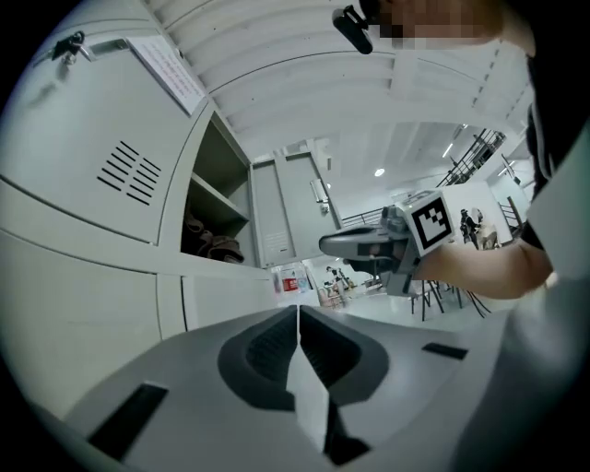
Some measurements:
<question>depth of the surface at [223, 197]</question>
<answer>around 14.3 inches</answer>
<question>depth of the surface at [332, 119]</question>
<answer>around 43.8 inches</answer>
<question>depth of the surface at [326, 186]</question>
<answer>around 17.5 inches</answer>
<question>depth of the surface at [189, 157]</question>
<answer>around 7.4 inches</answer>
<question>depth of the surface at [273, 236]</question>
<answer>around 16.1 inches</answer>
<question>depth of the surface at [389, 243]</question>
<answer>around 6.6 inches</answer>
